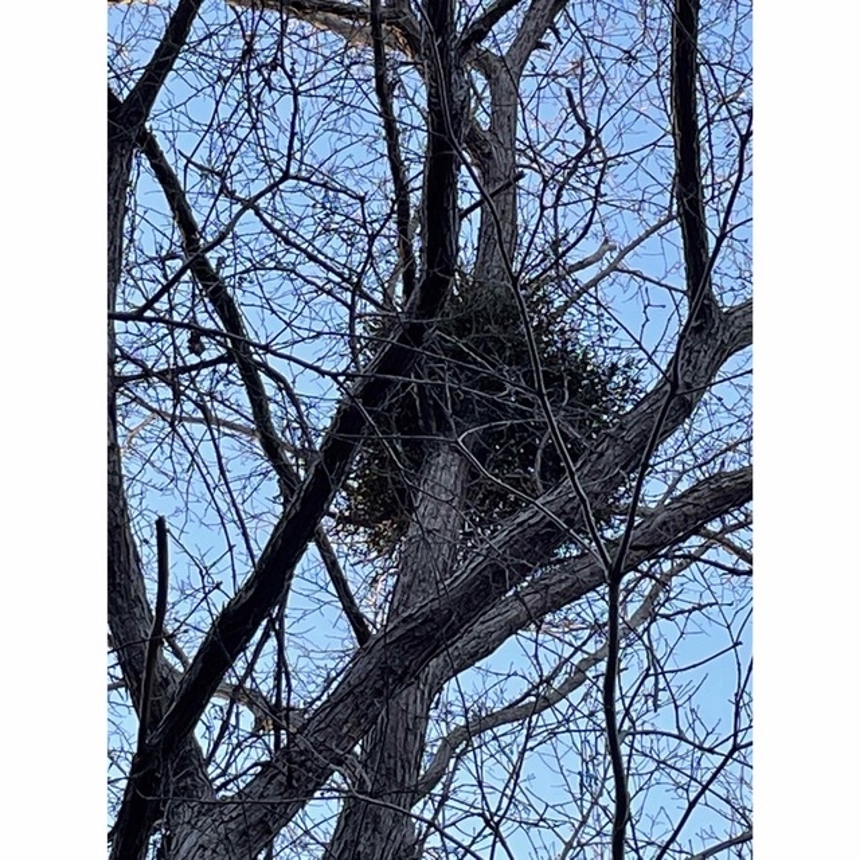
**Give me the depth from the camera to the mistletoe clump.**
16.4 feet

